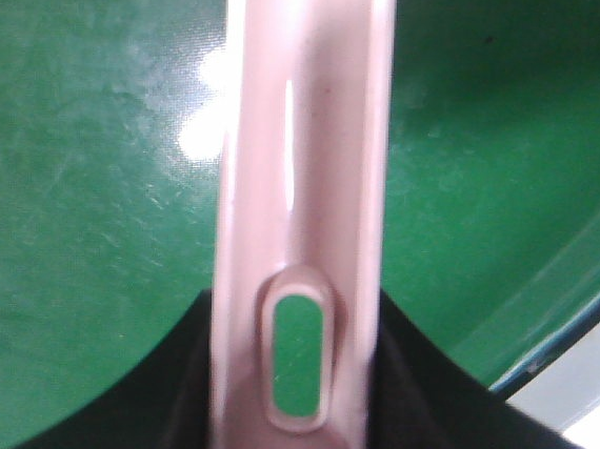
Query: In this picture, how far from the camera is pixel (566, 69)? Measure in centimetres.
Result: 18.0 cm
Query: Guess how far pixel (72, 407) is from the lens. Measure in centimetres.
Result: 31.0 cm
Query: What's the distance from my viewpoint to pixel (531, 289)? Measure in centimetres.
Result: 22.5 cm
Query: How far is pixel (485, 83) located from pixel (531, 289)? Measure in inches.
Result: 3.6 in
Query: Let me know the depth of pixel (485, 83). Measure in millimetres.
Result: 186 mm
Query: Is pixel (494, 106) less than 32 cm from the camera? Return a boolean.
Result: true
